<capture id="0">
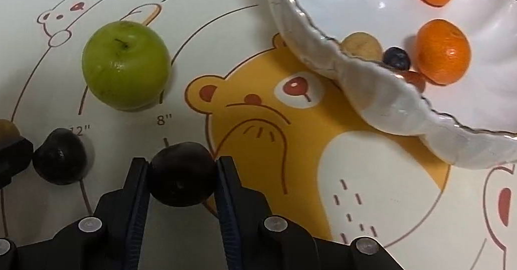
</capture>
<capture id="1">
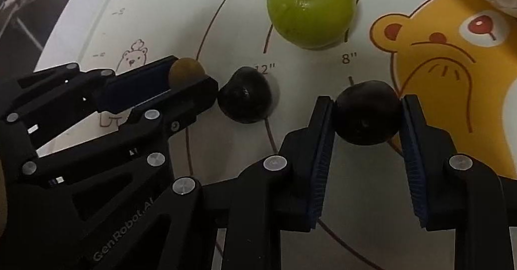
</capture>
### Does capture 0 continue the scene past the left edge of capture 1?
no

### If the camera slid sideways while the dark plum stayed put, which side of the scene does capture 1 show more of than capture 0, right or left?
left

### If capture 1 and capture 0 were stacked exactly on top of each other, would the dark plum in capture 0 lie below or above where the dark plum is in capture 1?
below

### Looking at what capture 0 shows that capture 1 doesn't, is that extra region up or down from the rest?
up

